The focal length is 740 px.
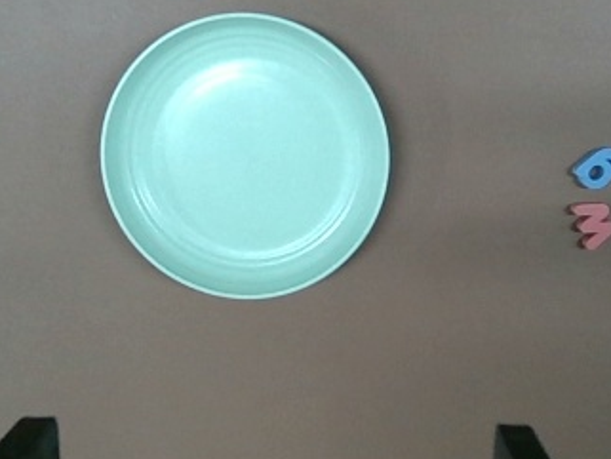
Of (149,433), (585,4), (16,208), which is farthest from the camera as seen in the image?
(149,433)

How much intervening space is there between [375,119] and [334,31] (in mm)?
70

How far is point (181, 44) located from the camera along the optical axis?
19.68 inches

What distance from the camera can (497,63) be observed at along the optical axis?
0.510 meters

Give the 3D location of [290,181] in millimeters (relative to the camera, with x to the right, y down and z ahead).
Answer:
(-11, -35, 532)

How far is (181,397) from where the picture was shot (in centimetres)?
58.1

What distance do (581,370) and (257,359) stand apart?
0.248 meters

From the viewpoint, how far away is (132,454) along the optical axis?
0.594m

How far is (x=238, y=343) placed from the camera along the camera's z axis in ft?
1.865

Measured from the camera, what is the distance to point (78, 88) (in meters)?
0.523

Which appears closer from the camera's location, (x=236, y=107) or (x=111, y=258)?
(x=236, y=107)

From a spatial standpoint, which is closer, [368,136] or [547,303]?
[368,136]

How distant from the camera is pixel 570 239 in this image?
21.30 inches

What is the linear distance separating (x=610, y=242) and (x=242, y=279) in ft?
0.892

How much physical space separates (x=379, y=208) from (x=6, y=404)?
32.7 cm

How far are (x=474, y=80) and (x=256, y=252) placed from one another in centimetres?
20.0

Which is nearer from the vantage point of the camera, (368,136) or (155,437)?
(368,136)

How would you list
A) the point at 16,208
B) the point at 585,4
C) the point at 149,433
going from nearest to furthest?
the point at 585,4 < the point at 16,208 < the point at 149,433

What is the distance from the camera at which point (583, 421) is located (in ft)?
1.898

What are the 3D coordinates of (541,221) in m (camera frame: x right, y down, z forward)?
(0.174, -0.006, 0.539)

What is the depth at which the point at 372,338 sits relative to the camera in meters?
0.564

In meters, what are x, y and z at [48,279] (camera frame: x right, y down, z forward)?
(-0.192, 0.037, 0.560)

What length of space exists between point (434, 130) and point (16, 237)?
317 mm
